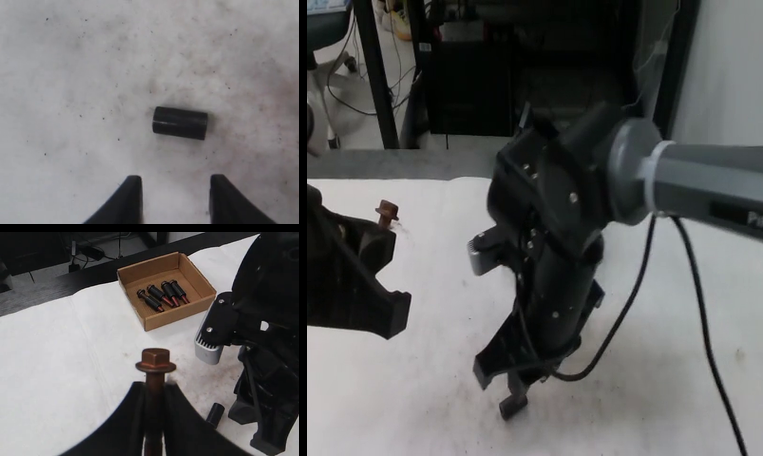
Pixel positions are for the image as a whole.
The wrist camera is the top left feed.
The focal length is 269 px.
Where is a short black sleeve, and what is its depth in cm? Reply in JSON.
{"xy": [180, 122], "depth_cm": 16.4}
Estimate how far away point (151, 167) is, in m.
0.189
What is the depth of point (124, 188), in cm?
10.0
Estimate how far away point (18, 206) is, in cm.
21.4
